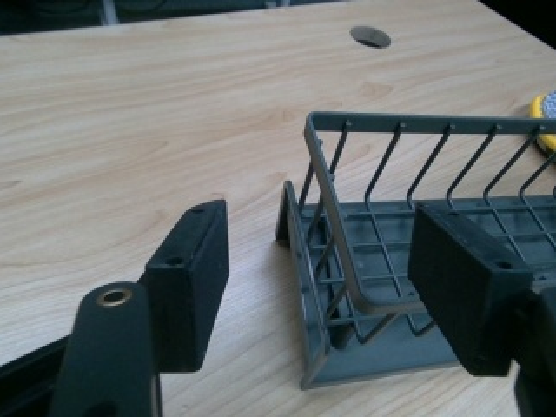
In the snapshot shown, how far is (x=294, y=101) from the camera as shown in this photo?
0.341 meters

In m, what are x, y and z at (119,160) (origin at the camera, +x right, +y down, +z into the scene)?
(-0.113, -0.034, 0.269)

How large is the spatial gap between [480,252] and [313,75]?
0.328 metres

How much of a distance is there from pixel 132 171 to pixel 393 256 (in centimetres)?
18.4

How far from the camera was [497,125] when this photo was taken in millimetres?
192

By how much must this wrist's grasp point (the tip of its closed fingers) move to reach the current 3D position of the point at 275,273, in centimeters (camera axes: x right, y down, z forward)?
(-1.3, 3.3, 11.9)

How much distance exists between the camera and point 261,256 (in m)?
0.238

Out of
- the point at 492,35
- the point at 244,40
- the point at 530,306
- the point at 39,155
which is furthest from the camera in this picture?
the point at 492,35

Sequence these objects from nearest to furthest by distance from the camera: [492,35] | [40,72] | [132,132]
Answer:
1. [132,132]
2. [40,72]
3. [492,35]

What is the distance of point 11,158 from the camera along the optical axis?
0.257 m

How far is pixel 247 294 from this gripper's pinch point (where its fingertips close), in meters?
0.120

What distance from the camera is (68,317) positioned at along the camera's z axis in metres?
0.198

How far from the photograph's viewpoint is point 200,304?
0.075 meters

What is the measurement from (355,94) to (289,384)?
0.269 m

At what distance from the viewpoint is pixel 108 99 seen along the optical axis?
1.003 feet

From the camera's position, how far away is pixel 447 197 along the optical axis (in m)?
0.263

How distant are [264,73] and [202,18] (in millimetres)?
111

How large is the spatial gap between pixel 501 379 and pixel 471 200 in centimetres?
11.6

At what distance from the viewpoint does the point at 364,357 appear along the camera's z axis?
0.639 ft

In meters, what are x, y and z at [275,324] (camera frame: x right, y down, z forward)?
(-0.001, 0.065, 0.214)

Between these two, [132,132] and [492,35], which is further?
[492,35]

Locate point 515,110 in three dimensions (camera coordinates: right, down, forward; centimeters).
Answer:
(24.8, -10.3, 38.8)

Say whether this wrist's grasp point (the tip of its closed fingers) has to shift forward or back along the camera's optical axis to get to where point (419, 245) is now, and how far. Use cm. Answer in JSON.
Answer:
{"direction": "back", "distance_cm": 2.0}

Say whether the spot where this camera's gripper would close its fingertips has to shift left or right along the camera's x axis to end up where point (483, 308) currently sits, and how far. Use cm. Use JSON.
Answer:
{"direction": "right", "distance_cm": 2.7}

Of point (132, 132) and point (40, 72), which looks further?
point (40, 72)

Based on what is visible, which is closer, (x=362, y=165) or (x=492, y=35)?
(x=362, y=165)

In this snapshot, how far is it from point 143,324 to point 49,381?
0.78 inches
